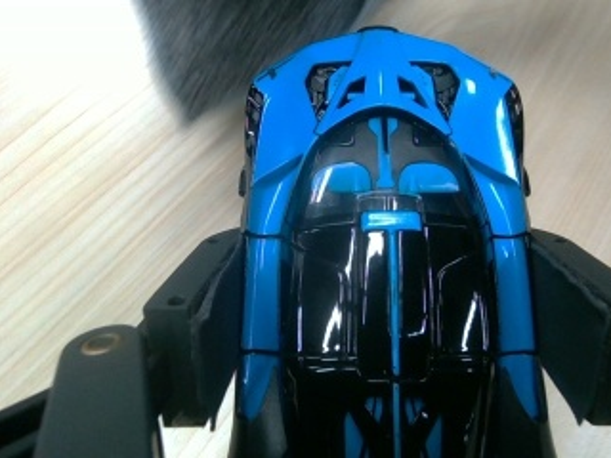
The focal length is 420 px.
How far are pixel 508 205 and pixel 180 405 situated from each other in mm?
70

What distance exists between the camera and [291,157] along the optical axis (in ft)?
0.287

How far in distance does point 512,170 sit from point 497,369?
0.131ft

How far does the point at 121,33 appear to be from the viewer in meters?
0.215

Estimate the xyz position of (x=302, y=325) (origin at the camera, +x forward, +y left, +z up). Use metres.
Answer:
(0.081, 0.000, -0.019)

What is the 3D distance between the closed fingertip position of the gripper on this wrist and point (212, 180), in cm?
9.4

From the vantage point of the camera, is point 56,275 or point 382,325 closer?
point 382,325

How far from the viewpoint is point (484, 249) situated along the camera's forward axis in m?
0.080

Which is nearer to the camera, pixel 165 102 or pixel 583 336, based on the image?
pixel 583 336

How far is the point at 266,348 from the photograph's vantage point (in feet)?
0.263

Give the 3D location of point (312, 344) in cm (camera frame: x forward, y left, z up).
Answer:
(7.9, -0.1, -2.2)

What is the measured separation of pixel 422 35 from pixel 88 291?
0.194 meters

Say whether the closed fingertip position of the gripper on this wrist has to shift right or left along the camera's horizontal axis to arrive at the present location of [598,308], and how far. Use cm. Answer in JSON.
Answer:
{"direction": "right", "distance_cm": 2.6}

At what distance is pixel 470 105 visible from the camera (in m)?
0.087

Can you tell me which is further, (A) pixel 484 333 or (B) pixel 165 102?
(B) pixel 165 102

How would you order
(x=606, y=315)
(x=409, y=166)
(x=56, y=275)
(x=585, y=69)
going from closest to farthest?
(x=606, y=315)
(x=409, y=166)
(x=56, y=275)
(x=585, y=69)

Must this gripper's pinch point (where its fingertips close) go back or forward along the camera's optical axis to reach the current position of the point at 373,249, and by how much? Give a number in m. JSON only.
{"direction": "back", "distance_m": 0.034}

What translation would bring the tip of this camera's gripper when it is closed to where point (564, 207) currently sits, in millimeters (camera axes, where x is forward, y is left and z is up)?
(55, -91, 17)

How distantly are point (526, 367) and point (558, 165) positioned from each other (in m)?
0.135

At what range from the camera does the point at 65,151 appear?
188 mm

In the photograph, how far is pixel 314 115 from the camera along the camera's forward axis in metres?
0.090

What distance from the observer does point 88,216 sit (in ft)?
0.576

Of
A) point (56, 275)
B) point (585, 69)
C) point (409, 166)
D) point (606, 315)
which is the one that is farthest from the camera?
point (585, 69)

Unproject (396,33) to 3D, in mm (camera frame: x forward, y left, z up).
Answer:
(97, -22, 47)

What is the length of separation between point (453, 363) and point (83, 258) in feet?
0.483

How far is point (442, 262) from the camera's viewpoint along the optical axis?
7.9cm

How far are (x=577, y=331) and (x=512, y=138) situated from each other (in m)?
0.041
